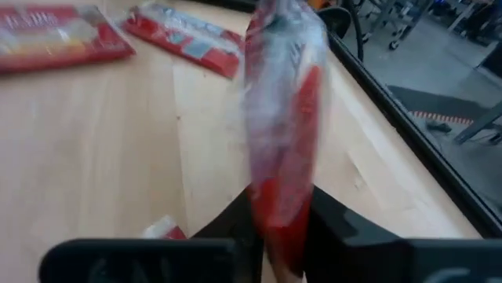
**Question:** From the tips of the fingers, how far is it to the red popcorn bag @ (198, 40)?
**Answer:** 29 cm away.

